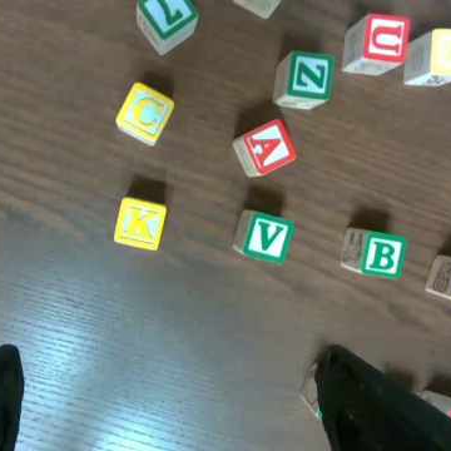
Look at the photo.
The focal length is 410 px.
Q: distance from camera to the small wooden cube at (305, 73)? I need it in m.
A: ~0.268 m.
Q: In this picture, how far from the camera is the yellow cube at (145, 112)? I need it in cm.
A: ~26.5 cm.
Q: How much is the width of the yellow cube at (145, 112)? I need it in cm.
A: ~3.0 cm.
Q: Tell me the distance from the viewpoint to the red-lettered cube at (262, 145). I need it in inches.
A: ~10.7 in.
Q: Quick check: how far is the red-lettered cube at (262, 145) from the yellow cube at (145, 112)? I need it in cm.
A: ~8.0 cm.
